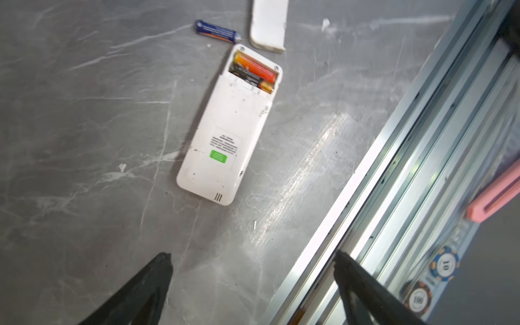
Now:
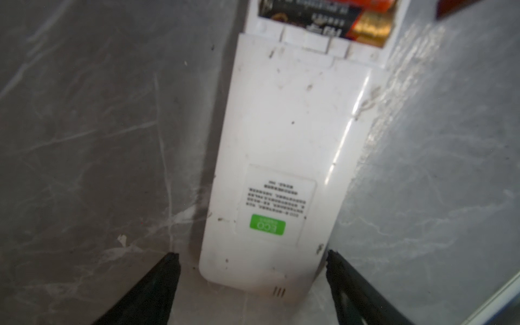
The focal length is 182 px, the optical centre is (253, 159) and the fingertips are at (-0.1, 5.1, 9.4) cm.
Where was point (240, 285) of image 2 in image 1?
[198, 191]
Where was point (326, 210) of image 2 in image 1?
[245, 153]
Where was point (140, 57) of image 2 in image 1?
[170, 71]
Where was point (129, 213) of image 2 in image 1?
[134, 150]
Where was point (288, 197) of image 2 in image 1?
[230, 144]
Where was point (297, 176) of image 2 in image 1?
[234, 135]
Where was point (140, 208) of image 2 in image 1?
[143, 147]
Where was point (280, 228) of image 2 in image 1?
[224, 159]
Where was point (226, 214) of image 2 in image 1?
[199, 148]
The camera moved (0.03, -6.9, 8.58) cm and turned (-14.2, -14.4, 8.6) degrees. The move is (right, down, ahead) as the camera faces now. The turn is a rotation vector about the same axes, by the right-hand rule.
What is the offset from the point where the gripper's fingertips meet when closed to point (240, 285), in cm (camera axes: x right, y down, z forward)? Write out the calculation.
Same point in image 1: (198, 191)
Lens distortion: small
Without the rotation = (198, 191) rotated by (14.2, 14.4, -8.6) degrees = (248, 149)
Parallax in y = 149 − 285 = -136 px
Pixels from centre = 149 − 159 = -10 px
Depth = (focal length × move down − pixels from centre × move ahead) ÷ parallax = (182 × (-6.9) − (-10) × 8.58) ÷ (-136) = (-1255.8 − (-85.8)) ÷ (-136) = -1170 ÷ (-136) = 8.6 cm
Right of the camera ≈ -0.6 cm
Down from the camera ≈ 5.6 cm
From the fingertips = (right, down, depth) − fingertips = (-0.6, 5.6, 8.6) − (-0.1, 5.1, 9.4) = (-0.5, 0.5, -0.8) cm
Between the fingers? yes
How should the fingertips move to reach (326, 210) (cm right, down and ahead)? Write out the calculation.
Same point in image 1: (245, 153)
Lens distortion: small
Without the rotation = (245, 153) rotated by (14.2, 14.4, -8.6) degrees = (288, 104)
Parallax in y = 104 − 210 = -106 px
Pixels from centre = 104 − 159 = -55 px
Depth = (focal length × move down − pixels from centre × move ahead) ÷ parallax = (182 × (-6.9) − (-55) × 8.58) ÷ (-106) = (-1255.8 − (-471.9)) ÷ (-106) = -783.9 ÷ (-106) = 7.4 cm
Right of the camera = (x − centre x) × depth ÷ focal length = (326 − 253) × 7.4 ÷ 182 = 3.0 cm
Down from the camera = (y − centre y) × depth ÷ focal length = (210 − 159) × 7.4 ÷ 182 = 2.1 cm
From the fingertips = (right, down, depth) − fingertips = (3.0, 2.1, 7.4) − (-0.1, 5.1, 9.4) = (3.1, -3.0, -2.0) cm
Between the fingers? no
